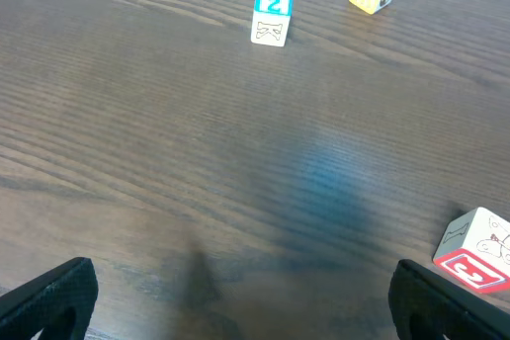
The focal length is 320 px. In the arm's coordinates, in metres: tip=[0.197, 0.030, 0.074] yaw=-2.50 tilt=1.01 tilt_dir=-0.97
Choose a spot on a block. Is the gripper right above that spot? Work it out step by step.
Block: at (480, 255)
Where the gripper would land: (227, 312)
Offset right in the picture ≈ 0.128 m
Offset up in the picture ≈ 0.024 m
Picture right, in the arm's axes = (cos(yaw), sin(yaw)) = (cos(-2.50), sin(-2.50)) = (-0.801, -0.598)
Picture up, in the arm's axes = (-sin(yaw), cos(yaw)) = (0.598, -0.801)
Move = offset right × picture right + offset up × picture up = 0.128 × (-0.801, -0.598) + 0.024 × (0.598, -0.801) = (-0.088, -0.096) m
Goal = tip + move = (0.197, 0.030) + (-0.088, -0.096) = (0.109, -0.066) m
Length of the move = √((-0.088)² + (-0.096)²) = 0.130 m
Lined up (within 0.02 m)? 0.130 ≥ 0.02, so no
